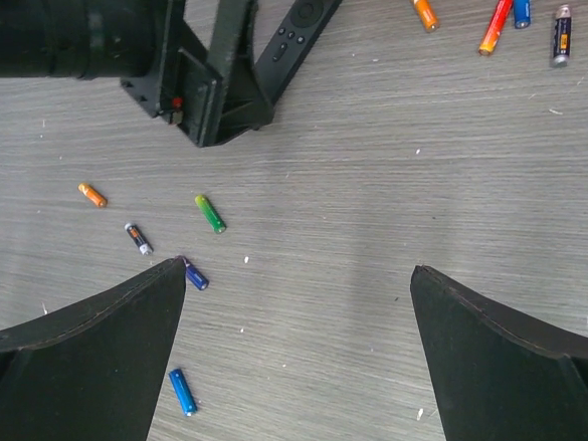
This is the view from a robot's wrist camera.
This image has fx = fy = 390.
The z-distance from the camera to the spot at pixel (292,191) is 0.346 metres.
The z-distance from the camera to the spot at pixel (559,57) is 0.264 metres.
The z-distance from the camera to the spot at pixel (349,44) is 0.344 metres.
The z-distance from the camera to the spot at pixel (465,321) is 0.098 metres.
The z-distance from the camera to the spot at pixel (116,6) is 0.218 metres.
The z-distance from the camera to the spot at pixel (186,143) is 0.408 metres.
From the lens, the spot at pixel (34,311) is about 0.469 metres away.
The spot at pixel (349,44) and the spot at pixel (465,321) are 0.305 metres apart.
